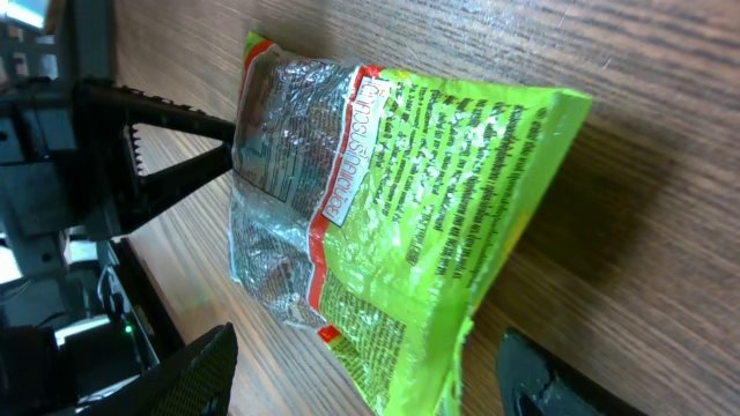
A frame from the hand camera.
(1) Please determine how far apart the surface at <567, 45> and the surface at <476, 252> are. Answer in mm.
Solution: 59 millimetres
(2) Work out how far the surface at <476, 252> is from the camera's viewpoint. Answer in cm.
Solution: 8.7 centimetres
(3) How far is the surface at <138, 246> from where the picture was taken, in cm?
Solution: 44.1 centimetres
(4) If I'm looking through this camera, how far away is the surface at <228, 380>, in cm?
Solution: 9.0 centimetres
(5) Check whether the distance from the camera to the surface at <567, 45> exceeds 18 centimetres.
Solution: no
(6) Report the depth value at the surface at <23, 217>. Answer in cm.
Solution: 12.9 centimetres
